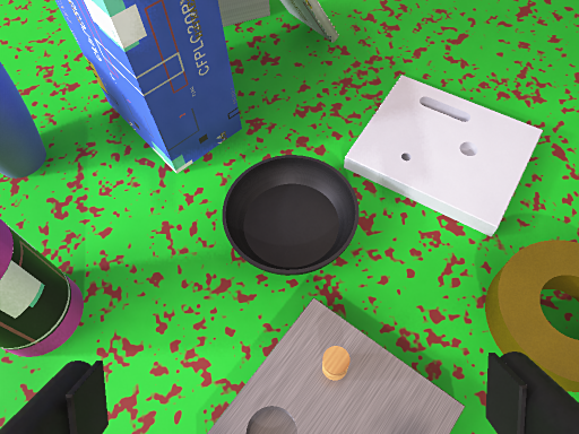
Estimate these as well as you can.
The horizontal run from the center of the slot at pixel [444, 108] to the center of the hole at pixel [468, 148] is 3 centimetres.
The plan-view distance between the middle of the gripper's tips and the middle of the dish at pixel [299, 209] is 10 centimetres.
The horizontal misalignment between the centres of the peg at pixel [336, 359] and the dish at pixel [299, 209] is 8 centimetres.
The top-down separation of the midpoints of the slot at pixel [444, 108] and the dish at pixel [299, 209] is 12 centimetres.
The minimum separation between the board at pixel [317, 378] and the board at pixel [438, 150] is 9 centimetres.
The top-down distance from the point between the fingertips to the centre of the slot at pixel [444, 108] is 20 centimetres.
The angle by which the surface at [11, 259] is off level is 89 deg.
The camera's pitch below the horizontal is 60 deg.
